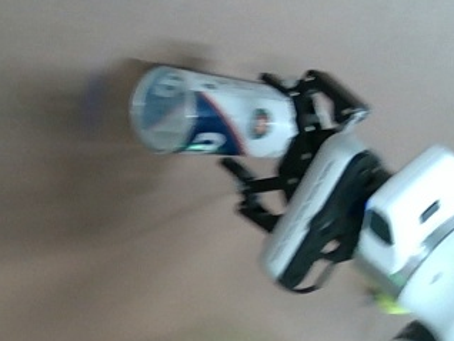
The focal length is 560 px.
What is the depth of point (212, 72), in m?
0.552
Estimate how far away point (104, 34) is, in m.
0.458
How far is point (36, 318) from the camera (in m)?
0.559
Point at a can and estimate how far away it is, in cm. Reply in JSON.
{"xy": [196, 109], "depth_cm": 47.1}
